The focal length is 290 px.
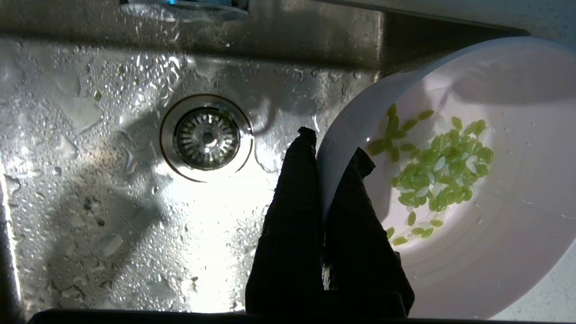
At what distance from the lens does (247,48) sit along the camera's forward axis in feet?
1.19

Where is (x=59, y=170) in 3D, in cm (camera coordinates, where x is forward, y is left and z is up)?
(35.9, 28.2, -0.4)

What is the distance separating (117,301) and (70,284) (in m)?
0.06

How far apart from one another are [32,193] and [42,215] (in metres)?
0.03

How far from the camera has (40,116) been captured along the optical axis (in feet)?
1.12

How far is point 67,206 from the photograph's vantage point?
37.0cm

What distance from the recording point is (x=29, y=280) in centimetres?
38.0

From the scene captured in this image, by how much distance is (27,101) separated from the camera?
33.4 centimetres

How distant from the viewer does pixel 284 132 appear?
0.40 meters

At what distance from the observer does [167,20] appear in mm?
328

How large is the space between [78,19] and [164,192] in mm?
216

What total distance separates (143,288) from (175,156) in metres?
0.20

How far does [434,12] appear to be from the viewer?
19.2 cm

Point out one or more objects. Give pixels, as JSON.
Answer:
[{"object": "pale pink bowl", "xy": [490, 188]}]

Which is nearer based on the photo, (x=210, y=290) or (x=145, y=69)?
(x=145, y=69)

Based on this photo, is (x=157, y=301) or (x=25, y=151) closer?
(x=25, y=151)

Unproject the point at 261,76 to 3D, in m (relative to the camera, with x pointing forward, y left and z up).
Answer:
(0.378, 0.034, 0.118)
